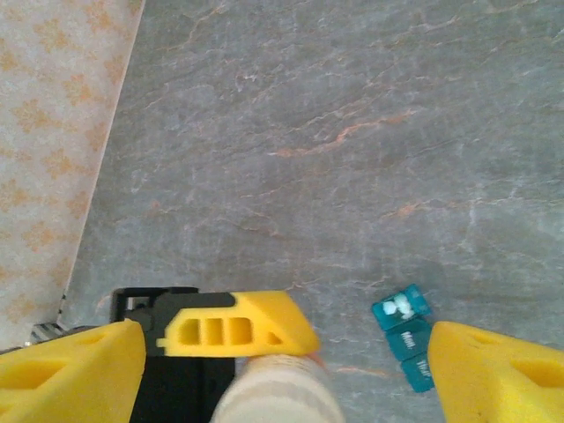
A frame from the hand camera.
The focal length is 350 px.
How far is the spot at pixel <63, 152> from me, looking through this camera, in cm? The distance between the lens and the spot at pixel <63, 152> is 64 centimeters.
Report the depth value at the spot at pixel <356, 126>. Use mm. The camera sees the spot at pixel <356, 126> at a depth of 393 millimeters.
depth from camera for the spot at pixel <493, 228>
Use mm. The spot at pixel <493, 228> has a depth from the camera of 315 millimeters.
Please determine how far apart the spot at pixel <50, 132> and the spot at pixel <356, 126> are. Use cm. From the spot at pixel <50, 132> to the spot at pixel <356, 126> it is 56 centimeters.
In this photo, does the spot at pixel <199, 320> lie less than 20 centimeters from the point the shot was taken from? Yes
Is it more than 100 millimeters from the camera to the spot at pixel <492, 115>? Yes
